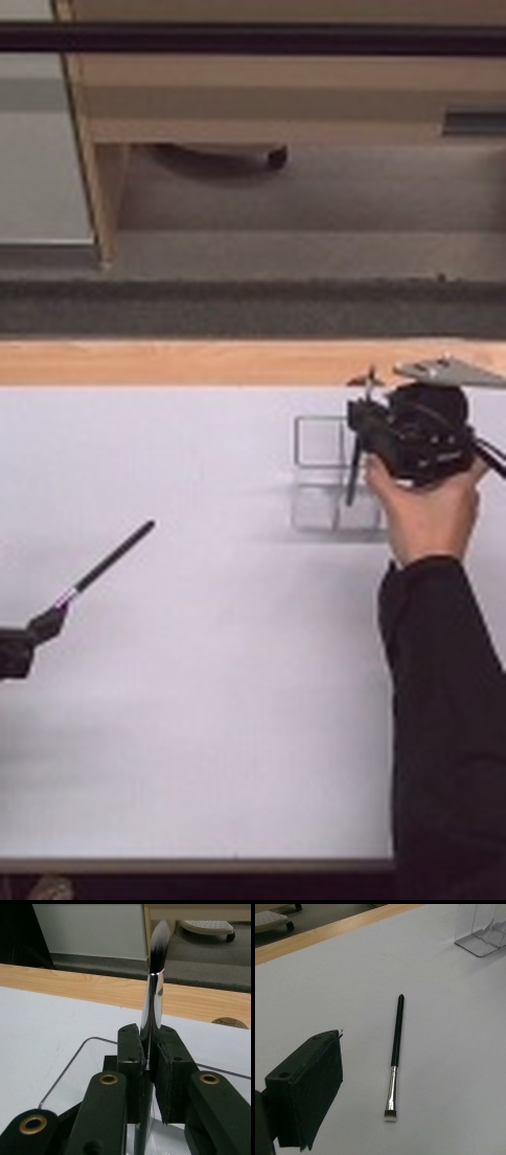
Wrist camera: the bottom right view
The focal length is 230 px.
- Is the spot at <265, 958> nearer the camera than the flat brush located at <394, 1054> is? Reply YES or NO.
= NO
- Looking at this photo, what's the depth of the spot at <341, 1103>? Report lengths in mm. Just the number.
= 202
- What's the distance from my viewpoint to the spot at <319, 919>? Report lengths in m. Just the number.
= 1.811
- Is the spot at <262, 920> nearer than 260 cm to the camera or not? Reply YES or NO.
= YES
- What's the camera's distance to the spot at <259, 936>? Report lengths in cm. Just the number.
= 170.3
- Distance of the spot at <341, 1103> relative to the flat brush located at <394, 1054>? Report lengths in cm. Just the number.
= 6.5
